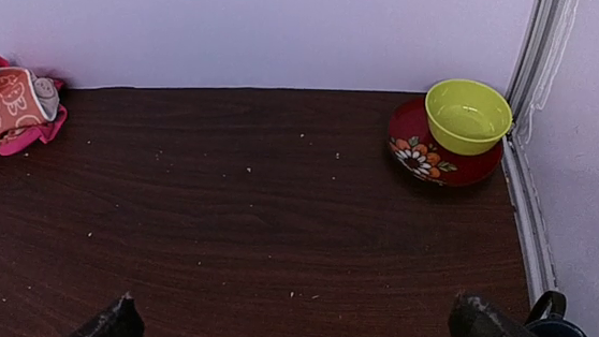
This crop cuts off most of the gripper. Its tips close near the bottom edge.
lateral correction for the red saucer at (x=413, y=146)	Right.
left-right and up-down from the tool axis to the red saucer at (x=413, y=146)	15.1 cm to the right, then 11.2 cm down.
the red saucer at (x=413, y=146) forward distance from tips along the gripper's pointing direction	33.3 cm.
